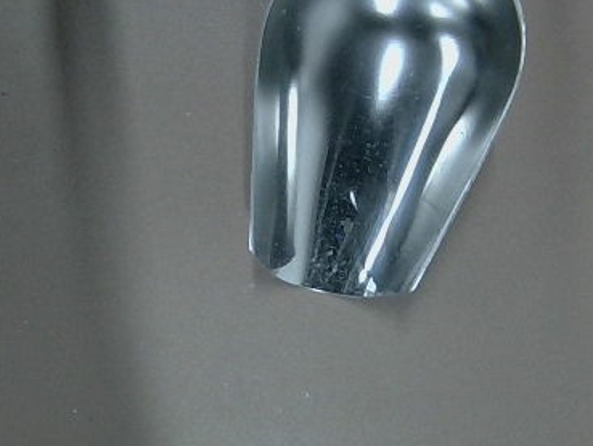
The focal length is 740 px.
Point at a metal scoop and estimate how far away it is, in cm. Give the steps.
Location: (394, 44)
Edges: (261, 47), (504, 108)
Size in the image = sqrt((504 - 261)^2 + (108 - 47)^2) = 251 px
Actual size: about 9.7 cm
Distance = focal length * actual size / size in the image = 740 * 9.7 / 251 = 28.6 cm
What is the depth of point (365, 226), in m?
0.30
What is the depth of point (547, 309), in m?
0.32
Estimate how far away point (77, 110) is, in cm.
31.0
